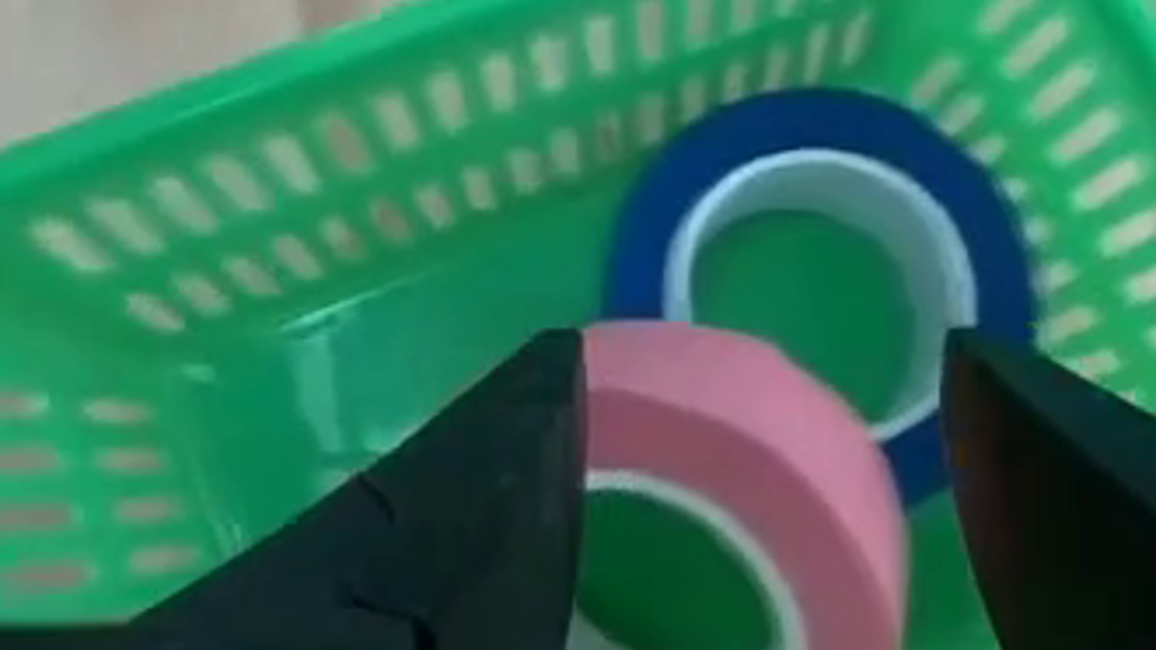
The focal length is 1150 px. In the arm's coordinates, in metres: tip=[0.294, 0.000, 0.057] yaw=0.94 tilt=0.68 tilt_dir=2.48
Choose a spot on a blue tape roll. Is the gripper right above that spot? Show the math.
Blue tape roll: at (811, 239)
Where the gripper would land: (778, 412)
Error right in the image ≈ 0.010 m
Error up in the image ≈ 0.035 m
Image right, in the arm's axes = (cos(yaw), sin(yaw)) = (cos(0.94), sin(0.94)) = (0.590, 0.808)
Image up, in the arm's axes = (-sin(yaw), cos(yaw)) = (-0.808, 0.590)
Move = error right × image right + error up × image up = 0.010 × (0.590, 0.808) + 0.035 × (-0.808, 0.590) = (-0.022, 0.029) m
New position = tip + move = (0.294, 0.000) + (-0.022, 0.029) = (0.272, 0.029) m
Distance to move = √((-0.022)² + 0.029²) = 0.036 m
Lined up (within 0.02 m)? 0.036 ≥ 0.02, so no
